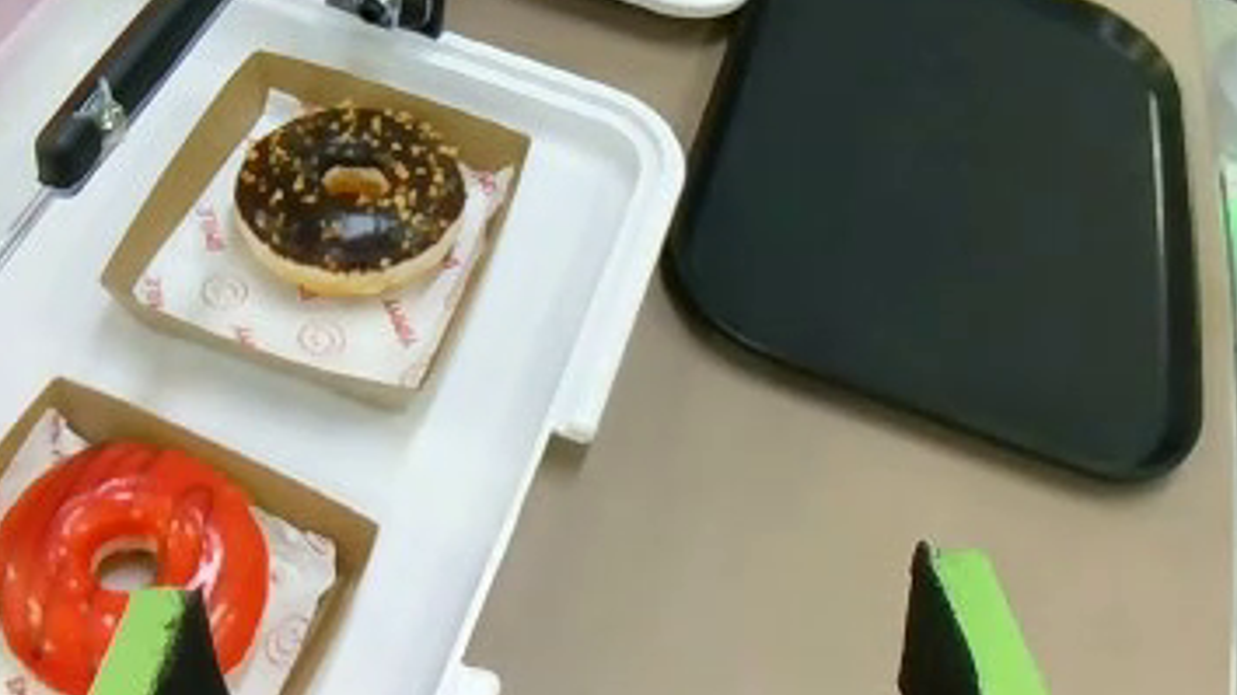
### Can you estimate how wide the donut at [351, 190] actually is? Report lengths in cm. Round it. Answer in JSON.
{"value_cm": 9}

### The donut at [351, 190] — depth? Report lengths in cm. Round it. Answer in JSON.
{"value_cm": 51}

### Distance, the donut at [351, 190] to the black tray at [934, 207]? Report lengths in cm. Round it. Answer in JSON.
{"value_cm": 29}

